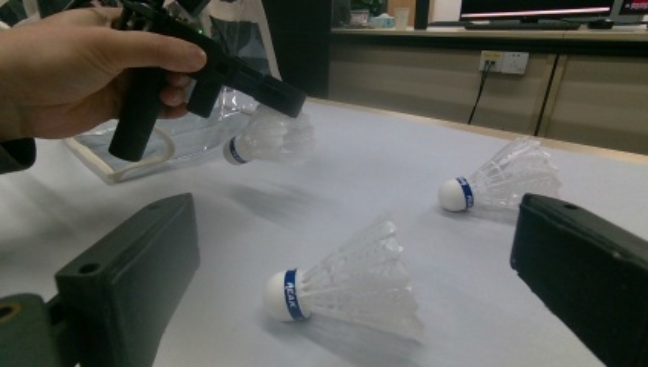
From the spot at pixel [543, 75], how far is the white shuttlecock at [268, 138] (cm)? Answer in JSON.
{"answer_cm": 136.2}
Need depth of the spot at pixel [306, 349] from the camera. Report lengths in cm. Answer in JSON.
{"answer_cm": 16.3}
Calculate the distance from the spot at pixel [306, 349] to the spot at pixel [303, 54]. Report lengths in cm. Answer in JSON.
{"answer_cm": 117.3}
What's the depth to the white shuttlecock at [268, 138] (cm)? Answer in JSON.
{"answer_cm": 26.6}
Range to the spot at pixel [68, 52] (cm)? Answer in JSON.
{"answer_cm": 18.8}
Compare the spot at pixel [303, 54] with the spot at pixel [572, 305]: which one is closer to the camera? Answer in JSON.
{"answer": "spot at pixel [572, 305]"}
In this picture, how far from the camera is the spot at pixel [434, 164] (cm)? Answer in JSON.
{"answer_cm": 35.4}
